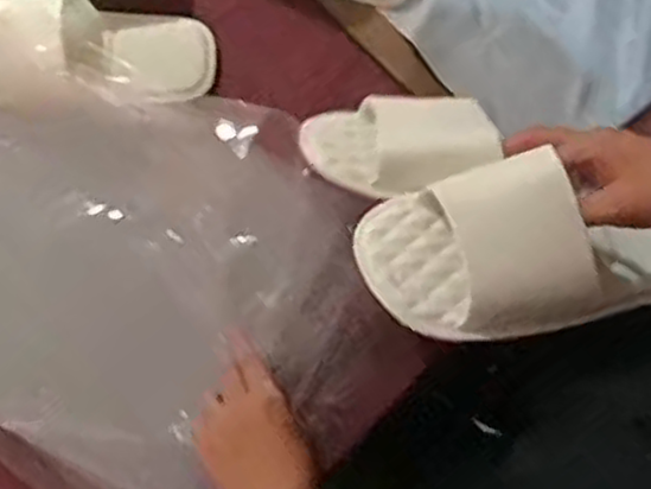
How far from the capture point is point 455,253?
21.66 inches

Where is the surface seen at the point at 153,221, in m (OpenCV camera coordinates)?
(-0.140, -0.019, 0.707)

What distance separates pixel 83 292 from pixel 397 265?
0.33 m

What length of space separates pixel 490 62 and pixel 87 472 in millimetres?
479

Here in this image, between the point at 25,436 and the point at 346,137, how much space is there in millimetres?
343

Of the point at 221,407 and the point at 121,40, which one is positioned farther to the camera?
the point at 121,40

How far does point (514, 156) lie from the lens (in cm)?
55.7

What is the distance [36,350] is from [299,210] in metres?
0.24

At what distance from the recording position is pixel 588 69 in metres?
0.76

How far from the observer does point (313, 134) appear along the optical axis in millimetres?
617

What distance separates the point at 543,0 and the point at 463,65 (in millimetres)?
93

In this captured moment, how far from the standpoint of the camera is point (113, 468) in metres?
0.70

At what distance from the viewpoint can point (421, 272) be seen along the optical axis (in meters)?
0.55

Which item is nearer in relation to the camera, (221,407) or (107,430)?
(221,407)

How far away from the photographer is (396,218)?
0.57 metres

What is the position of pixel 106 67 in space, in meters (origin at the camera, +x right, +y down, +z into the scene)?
(-0.182, -0.147, 0.711)

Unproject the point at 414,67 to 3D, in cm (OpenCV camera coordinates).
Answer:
(7.9, -15.8, 76.1)

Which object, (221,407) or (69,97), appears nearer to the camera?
(221,407)

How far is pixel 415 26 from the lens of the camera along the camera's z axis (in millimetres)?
756

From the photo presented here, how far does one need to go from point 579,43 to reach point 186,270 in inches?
15.57

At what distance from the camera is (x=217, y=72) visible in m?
0.76
